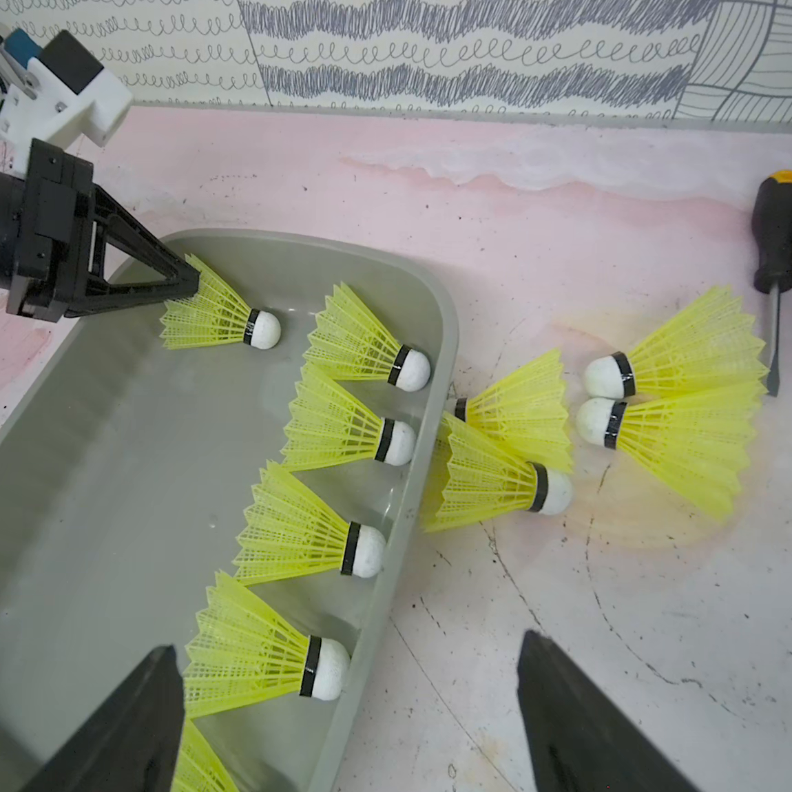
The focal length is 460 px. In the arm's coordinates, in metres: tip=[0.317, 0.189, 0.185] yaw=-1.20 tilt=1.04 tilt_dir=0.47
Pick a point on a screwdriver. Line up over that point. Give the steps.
Screwdriver: pixel (776, 230)
Where the gripper would land: (406, 699)
Gap right in the image ≈ 0.252 m
Gap up in the image ≈ 0.237 m
Image right, in the arm's axes = (cos(yaw), sin(yaw)) = (cos(-1.20), sin(-1.20)) = (0.362, -0.932)
Image up, in the arm's axes = (-sin(yaw), cos(yaw)) = (0.932, 0.362)
Move = gap right × image right + gap up × image up = 0.252 × (0.362, -0.932) + 0.237 × (0.932, 0.362) = (0.312, -0.149) m
Goal = tip + move = (0.317, 0.189) + (0.312, -0.149) = (0.629, 0.040) m
Length of the move = √(0.312² + (-0.149)²) = 0.346 m
Lined up before moving (within 0.02 m)? 0.346 ≥ 0.02, so no
